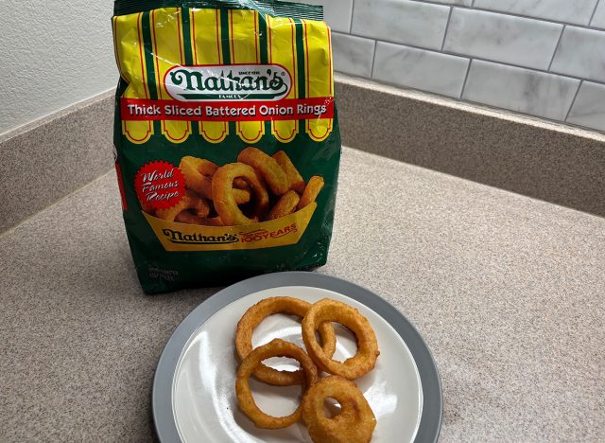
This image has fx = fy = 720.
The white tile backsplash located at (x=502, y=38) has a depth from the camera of 33.8 inches.
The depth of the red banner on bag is 26.6 inches.
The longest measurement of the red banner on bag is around 7.8 inches.
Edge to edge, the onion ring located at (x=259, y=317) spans 3.3 inches.
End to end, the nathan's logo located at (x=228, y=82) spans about 4.7 inches.
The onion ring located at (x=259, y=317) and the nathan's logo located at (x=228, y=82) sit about 8.8 inches from each other.
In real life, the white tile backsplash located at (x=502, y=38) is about 5.2 inches long.
